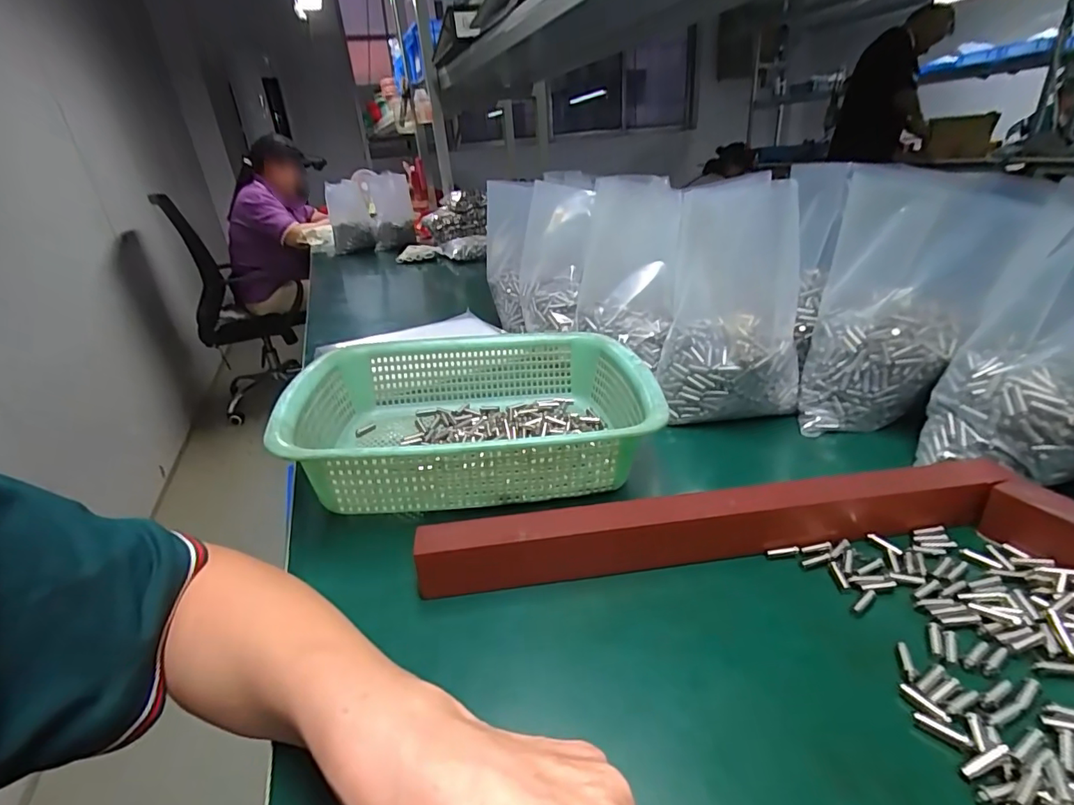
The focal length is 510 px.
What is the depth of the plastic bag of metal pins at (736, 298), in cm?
50.0
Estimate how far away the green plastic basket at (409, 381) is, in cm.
44.7
